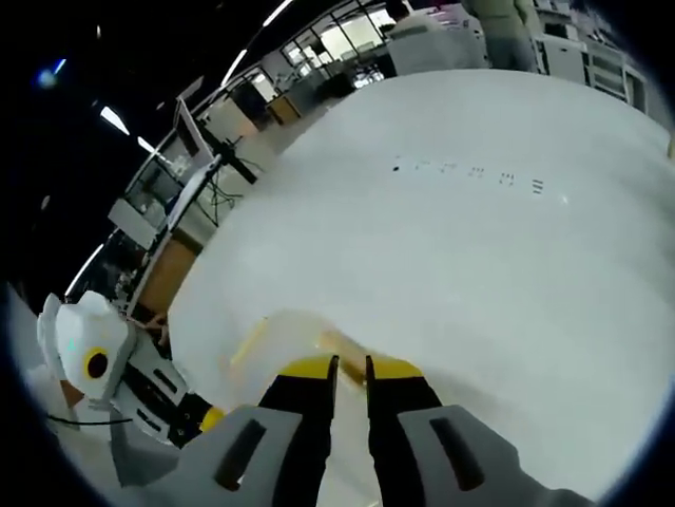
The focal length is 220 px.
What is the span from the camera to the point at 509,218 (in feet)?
0.63

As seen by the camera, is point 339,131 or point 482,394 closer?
point 482,394

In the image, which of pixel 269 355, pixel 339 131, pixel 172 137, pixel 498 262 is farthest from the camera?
pixel 172 137

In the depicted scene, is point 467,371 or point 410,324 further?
point 410,324

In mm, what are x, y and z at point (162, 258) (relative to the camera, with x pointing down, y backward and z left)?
(11, -1523, 1657)

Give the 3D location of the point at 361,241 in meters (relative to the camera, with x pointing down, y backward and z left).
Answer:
(-0.020, -0.283, -0.020)

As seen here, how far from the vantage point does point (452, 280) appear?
197 millimetres

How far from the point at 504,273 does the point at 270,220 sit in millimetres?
421

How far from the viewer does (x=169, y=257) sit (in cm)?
157.2

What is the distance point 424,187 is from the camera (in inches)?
10.98

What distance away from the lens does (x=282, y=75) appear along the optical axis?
13.757 feet

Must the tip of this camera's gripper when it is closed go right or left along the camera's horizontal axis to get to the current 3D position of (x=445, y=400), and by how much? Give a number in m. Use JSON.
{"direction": "right", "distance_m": 0.070}

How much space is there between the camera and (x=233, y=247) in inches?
18.63

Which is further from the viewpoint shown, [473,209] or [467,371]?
[473,209]

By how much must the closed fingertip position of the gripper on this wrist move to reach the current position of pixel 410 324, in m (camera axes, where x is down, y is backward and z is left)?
(0.008, -0.068, -0.049)

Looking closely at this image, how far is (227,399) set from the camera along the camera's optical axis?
0.25 meters

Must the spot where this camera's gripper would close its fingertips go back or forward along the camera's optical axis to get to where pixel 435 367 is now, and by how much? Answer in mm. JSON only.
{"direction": "forward", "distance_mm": 36}

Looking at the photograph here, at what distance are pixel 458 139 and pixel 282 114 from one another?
5.48 meters

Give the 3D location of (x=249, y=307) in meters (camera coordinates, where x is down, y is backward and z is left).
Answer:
(0.081, -0.326, 0.153)

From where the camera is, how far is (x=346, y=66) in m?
3.91

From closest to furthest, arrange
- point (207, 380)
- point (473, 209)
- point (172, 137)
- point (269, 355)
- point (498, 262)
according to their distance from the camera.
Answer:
point (498, 262)
point (473, 209)
point (269, 355)
point (207, 380)
point (172, 137)

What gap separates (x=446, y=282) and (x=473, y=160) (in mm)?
194

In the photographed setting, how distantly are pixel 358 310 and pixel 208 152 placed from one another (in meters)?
0.64

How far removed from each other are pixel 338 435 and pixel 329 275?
18.8 cm

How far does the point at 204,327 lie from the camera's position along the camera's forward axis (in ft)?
1.21

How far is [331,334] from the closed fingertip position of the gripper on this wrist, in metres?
0.11

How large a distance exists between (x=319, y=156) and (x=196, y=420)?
54.5 centimetres
